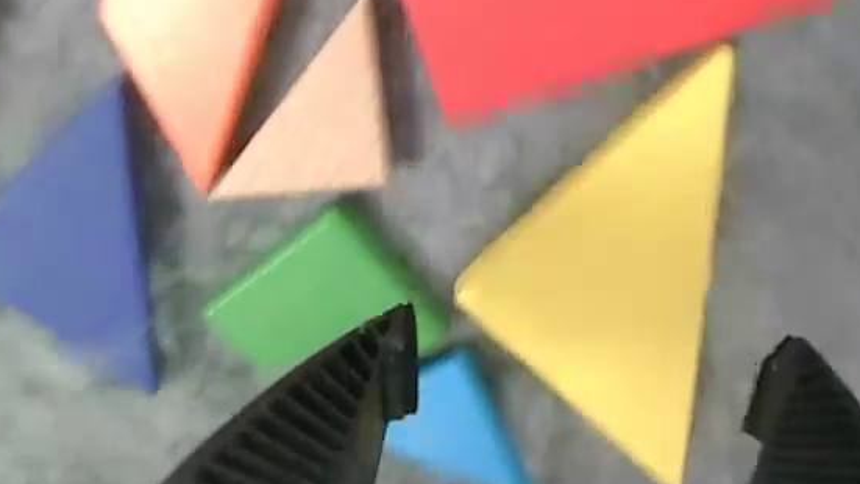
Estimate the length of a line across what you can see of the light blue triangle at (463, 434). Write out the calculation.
True size ≈ 2.2 cm
Edges: (407, 460), (501, 418)
Size in pixels = √((501 − 407)² + (460 − 418)²) = 103 px
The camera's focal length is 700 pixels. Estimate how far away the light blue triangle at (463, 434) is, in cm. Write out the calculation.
Depth = focal length × true size ÷ size in pixels = 700 × 2.2 ÷ 103 = 15.0 cm
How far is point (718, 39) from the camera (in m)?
0.132
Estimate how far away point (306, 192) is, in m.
0.143
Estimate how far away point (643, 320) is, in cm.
14.8
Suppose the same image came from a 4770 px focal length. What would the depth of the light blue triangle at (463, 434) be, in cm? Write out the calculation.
Depth = focal length × true size ÷ size in pixels = 4770 × 2.2 ÷ 103 = 101.9 cm
